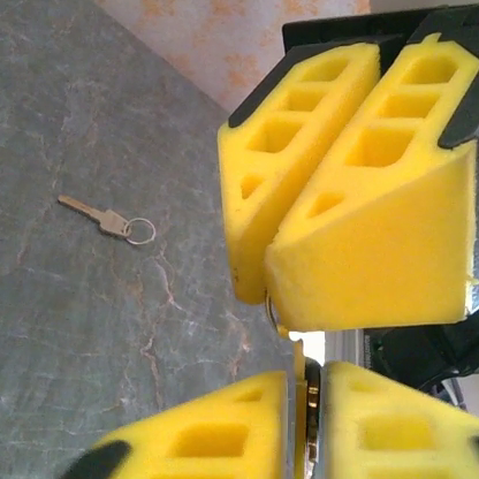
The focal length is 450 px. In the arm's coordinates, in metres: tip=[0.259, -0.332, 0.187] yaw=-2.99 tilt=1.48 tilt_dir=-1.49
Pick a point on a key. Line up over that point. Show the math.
Key: at (113, 223)
Spot straight below the gripper: (308, 387)
Error right in the image ~ -0.046 m
Error up in the image ~ 0.210 m
Image right, in the arm's axes = (cos(yaw), sin(yaw)) = (cos(-2.99), sin(-2.99)) = (-0.989, -0.151)
Image up, in the arm's axes = (-sin(yaw), cos(yaw)) = (0.151, -0.989)
Move = error right * image right + error up * image up = -0.046 * (-0.989, -0.151) + 0.210 * (0.151, -0.989) = (0.077, -0.201) m
New position = tip + move = (0.259, -0.332) + (0.077, -0.201) = (0.336, -0.533) m
Length of the move = sqrt(0.077**2 + (-0.201)**2) = 0.215 m
Lined up before the move (within 0.02 m)? 0.215 >= 0.02, so no
